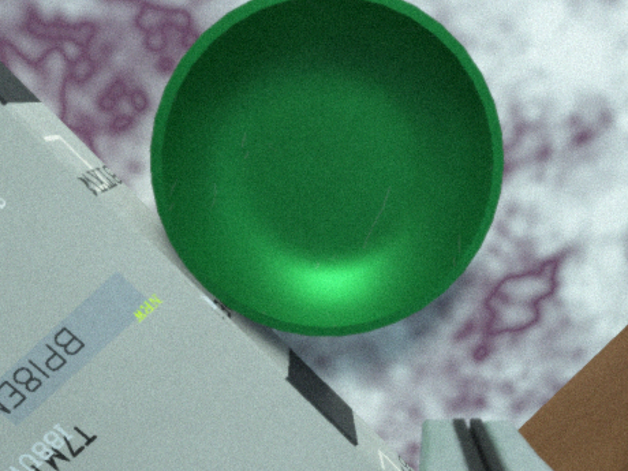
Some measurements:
The bowl at (326,159) appears at a camera distance of 6.7 inches.
From the look of it, the surface at (234,169) is 6.6 inches from the camera.
Between the book at (103,367) and the surface at (545,448), the more distant from the lens is the surface at (545,448).
The estimated depth of the surface at (507,68) from the camera is 6.6 inches.
The direct distance between the surface at (485,213) and the surface at (545,448) works out to 3.7 inches.
